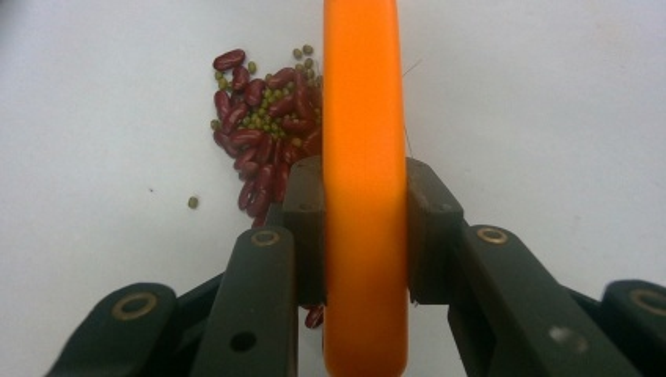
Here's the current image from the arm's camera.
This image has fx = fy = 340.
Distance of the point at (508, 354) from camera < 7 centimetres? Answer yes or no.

Yes.

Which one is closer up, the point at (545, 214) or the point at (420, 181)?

The point at (420, 181).

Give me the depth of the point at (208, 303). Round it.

Approx. 7 centimetres.

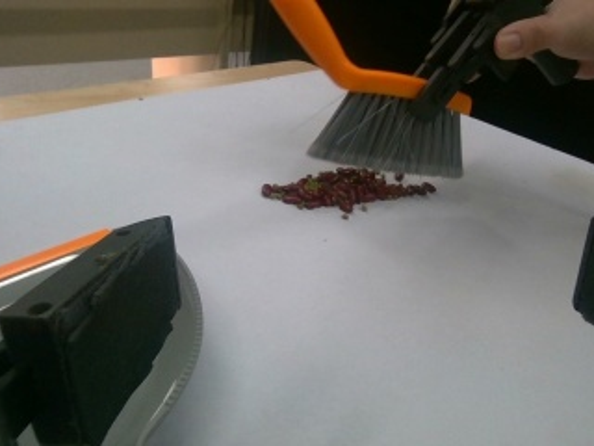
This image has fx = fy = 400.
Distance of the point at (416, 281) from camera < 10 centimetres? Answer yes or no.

No.

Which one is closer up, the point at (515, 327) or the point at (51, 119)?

The point at (515, 327).

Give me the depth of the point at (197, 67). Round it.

Approx. 181 centimetres.

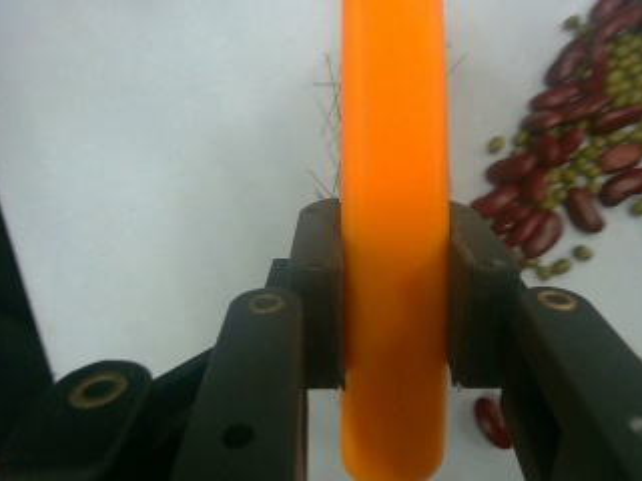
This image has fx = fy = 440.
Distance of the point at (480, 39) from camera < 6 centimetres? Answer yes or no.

No.

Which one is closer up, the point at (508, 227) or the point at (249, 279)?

The point at (508, 227).

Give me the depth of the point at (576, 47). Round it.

Approx. 13 centimetres.

